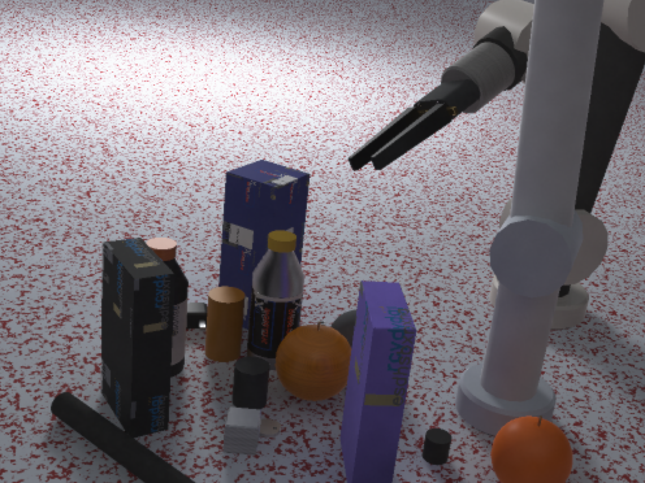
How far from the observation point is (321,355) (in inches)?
35.07

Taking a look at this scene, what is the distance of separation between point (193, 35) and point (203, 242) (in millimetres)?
1570

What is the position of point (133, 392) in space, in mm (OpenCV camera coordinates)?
(-173, 139, 823)

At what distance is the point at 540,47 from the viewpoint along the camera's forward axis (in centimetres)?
77.4

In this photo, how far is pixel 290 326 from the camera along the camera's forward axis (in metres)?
0.96

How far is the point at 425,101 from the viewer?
106.7cm

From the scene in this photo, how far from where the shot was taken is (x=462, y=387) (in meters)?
0.92

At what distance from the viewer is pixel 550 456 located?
77.8cm

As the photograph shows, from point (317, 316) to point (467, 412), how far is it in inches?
10.44

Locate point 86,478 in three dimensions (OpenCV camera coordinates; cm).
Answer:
(-20.6, 20.8, 78.7)

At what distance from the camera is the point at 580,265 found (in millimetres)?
1111

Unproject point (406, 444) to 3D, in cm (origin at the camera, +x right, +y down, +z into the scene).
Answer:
(8.4, 20.3, 87.3)

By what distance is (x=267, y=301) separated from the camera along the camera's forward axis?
946mm

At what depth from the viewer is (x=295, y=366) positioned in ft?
2.93
